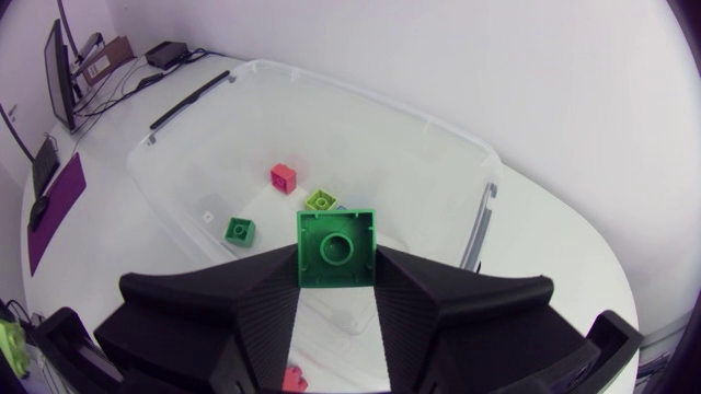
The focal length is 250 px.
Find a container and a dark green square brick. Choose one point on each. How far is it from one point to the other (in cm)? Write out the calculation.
Container: pixel (188, 164), depth ≈ 24.2 cm
Dark green square brick: pixel (334, 231), depth ≈ 10.2 cm
Difference in the image plane ≈ 17.2 cm
Depth difference = 24.2 − 10.2 = 14.0 cm
Straight-line distance = √(difference in the image plane² + depth difference²) = √(17.2² + 14.0²) = 22.2 cm
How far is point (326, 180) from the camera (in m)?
0.316
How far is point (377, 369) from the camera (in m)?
0.219
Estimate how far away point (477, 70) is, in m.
0.331
